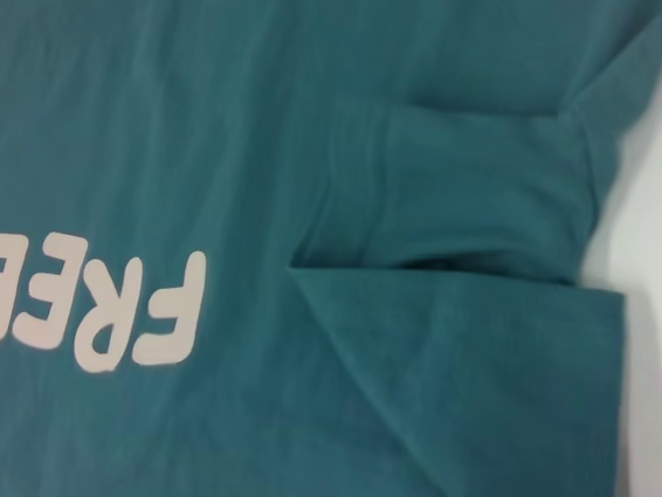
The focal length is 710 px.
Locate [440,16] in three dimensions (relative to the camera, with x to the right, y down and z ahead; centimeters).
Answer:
(4.2, -9.0, 27.5)

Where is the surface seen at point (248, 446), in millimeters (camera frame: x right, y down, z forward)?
(-30, 73, 262)

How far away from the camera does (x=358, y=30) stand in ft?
0.958

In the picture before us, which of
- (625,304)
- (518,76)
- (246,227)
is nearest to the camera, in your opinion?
(625,304)

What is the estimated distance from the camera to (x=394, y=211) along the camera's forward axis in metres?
0.260

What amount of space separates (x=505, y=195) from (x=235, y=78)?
14.0 centimetres

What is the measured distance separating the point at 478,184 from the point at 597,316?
0.060 m

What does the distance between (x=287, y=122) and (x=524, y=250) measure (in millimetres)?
118

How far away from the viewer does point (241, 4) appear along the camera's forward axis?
0.329m

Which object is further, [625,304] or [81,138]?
[81,138]

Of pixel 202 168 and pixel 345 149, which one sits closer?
pixel 345 149

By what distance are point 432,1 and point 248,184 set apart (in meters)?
0.104

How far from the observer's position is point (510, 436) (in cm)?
21.7

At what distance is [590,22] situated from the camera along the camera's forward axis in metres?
0.242

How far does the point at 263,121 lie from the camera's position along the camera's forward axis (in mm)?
302

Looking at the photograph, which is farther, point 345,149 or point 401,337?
point 345,149

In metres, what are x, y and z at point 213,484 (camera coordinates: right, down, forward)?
(-0.043, 0.087, 0.265)

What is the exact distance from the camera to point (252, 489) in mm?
256

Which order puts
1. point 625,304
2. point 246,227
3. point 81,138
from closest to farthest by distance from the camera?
point 625,304 → point 246,227 → point 81,138

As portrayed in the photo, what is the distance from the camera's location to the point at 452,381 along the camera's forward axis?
0.227m

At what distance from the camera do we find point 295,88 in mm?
299

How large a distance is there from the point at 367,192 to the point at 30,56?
23.6cm
